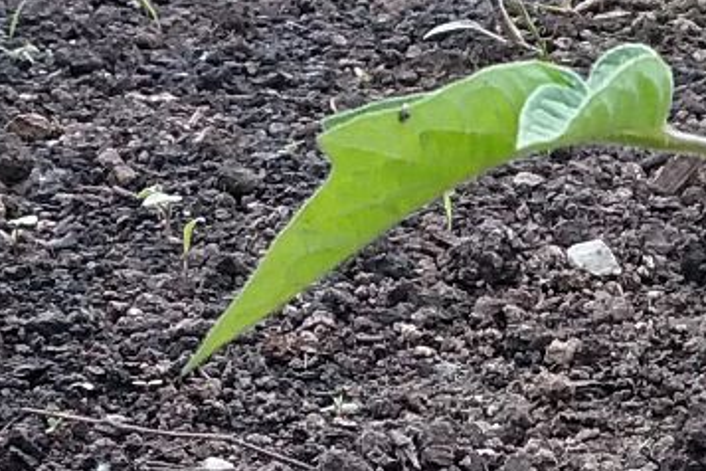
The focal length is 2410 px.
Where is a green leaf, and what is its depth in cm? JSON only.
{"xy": [384, 181], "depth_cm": 48.8}
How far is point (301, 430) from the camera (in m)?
0.719
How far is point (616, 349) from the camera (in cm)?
75.5
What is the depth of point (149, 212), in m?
0.843
